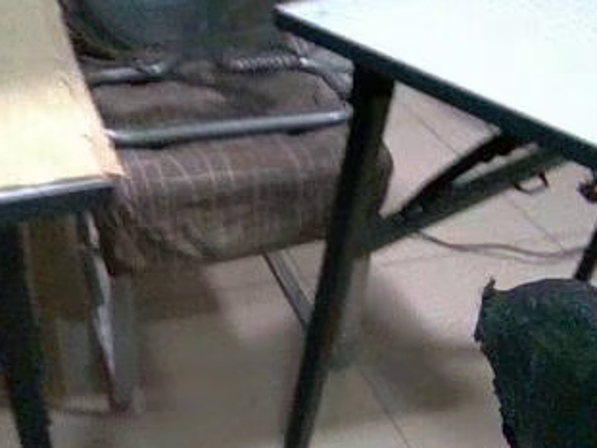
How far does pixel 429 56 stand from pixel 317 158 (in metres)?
0.451

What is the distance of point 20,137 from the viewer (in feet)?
1.355

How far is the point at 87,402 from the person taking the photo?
1.132 metres

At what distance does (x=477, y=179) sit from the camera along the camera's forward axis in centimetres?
78.3

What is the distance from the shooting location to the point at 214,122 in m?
1.015

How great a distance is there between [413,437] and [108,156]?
83.4 cm

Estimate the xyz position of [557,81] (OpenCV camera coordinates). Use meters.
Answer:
(0.159, -0.088, 0.521)

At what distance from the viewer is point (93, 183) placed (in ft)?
1.267

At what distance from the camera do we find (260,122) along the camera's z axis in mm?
1027

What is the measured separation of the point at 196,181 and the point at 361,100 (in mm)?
339

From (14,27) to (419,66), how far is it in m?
0.286

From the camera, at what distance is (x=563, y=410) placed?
8.6 cm

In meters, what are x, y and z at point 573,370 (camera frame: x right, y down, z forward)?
(0.028, 0.015, 0.084)

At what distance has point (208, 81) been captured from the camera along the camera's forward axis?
3.680 feet

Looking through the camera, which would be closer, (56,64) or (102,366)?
(56,64)

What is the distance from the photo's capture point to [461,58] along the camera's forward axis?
21.50 inches

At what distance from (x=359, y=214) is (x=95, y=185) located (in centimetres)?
36.6

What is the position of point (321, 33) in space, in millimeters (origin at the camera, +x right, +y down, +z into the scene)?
(15, -138, 585)

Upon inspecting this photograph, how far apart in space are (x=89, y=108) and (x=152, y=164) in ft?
1.565
